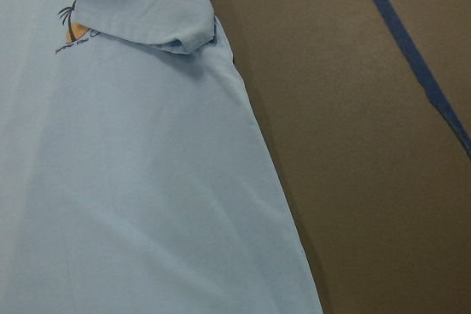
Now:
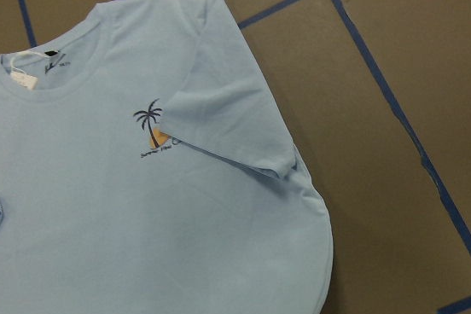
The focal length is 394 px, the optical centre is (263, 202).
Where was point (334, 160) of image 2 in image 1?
[331, 176]
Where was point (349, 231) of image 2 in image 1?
[347, 293]
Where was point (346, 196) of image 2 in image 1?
[346, 234]
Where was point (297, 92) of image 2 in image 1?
[284, 74]
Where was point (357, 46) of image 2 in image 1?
[376, 3]
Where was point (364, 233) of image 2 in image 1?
[372, 298]
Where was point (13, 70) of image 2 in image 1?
out of view
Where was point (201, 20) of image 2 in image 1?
out of view
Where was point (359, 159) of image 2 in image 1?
[371, 175]
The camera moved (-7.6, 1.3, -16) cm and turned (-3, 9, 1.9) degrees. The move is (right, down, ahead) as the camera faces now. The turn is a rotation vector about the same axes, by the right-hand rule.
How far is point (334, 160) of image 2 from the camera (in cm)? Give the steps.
Match in image 1: (331, 176)
Lens distortion: small
Without the rotation = (331, 176) rotated by (3, -9, -1.9) degrees = (267, 154)
Disparity in x = 267 - 334 = -67 px
Pixels from centre = 267 - 263 = 4 px
Depth = (focal length * move right - pixels from centre * move ahead) / disparity = (394 * (-7.6) - 4 * (-16)) / (-67) = (-2994.4 - (-64)) / (-67) = -2930.4 / (-67) = 43.7 cm
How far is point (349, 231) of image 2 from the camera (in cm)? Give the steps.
Match in image 1: (347, 293)
Lens distortion: small
Without the rotation = (347, 293) rotated by (3, -9, -1.9) degrees = (286, 268)
Disparity in x = 286 - 349 = -63 px
Pixels from centre = 286 - 263 = 23 px
Depth = (focal length * move right - pixels from centre * move ahead) / disparity = (394 * (-7.6) - 23 * (-16)) / (-63) = (-2994.4 - (-368)) / (-63) = -2626.4 / (-63) = 41.7 cm
